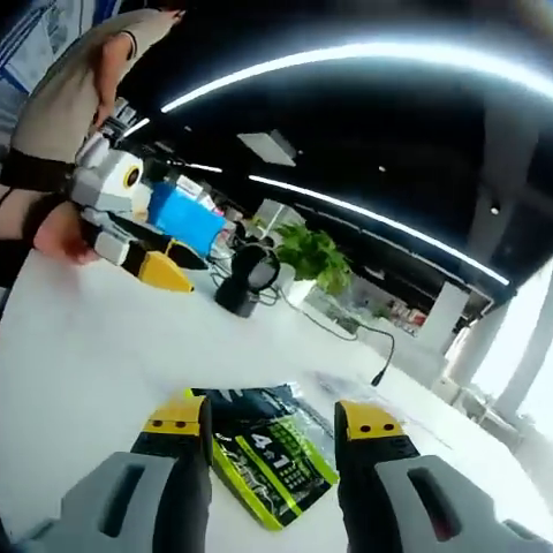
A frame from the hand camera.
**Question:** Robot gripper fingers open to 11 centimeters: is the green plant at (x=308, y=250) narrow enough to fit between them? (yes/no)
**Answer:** No.

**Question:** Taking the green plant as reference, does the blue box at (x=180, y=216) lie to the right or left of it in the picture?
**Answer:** left

